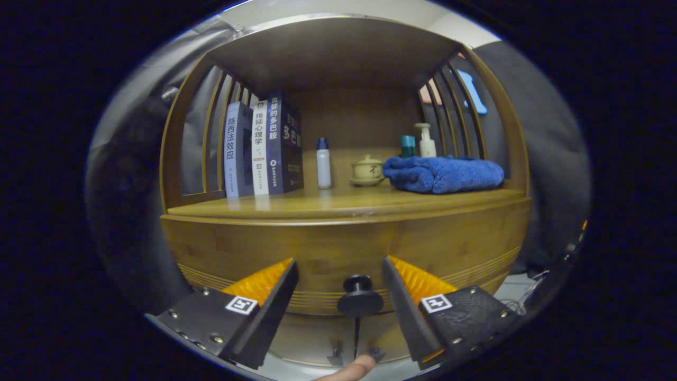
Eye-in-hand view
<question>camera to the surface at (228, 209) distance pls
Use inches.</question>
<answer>I'd estimate 6.3 inches.</answer>
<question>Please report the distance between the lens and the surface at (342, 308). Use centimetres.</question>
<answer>Estimated at 10.5 centimetres.</answer>
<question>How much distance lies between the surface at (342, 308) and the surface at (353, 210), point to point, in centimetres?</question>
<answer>9.4 centimetres or so.</answer>
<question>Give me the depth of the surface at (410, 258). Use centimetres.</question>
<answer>It's 14.4 centimetres away.</answer>
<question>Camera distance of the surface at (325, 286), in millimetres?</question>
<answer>The surface at (325, 286) sits about 144 millimetres away.</answer>
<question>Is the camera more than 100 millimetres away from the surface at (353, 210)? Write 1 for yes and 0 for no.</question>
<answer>1</answer>
